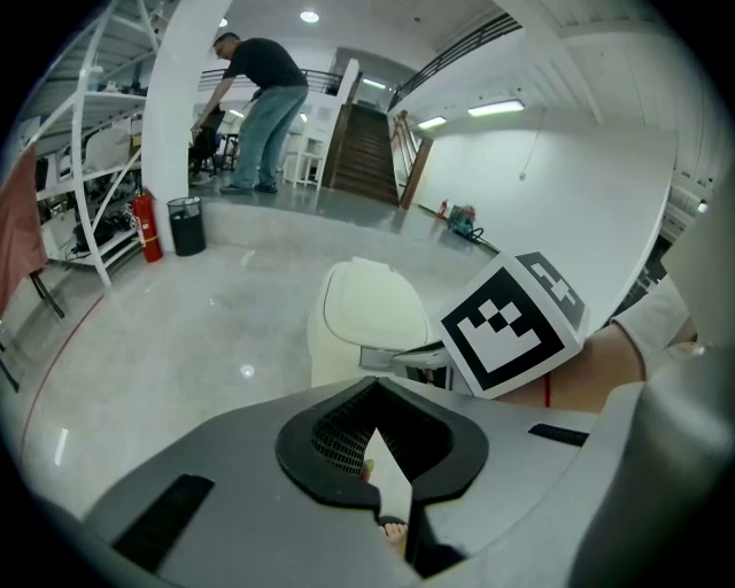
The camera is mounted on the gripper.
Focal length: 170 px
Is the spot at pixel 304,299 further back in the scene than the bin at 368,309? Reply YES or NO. YES
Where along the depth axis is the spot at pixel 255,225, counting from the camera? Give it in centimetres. 97.0 centimetres
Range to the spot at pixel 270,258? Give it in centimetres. 100.8 centimetres
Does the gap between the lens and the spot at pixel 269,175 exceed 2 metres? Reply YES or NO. NO
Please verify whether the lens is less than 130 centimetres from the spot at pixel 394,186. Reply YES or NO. NO
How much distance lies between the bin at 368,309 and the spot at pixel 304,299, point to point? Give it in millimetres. 627 millimetres
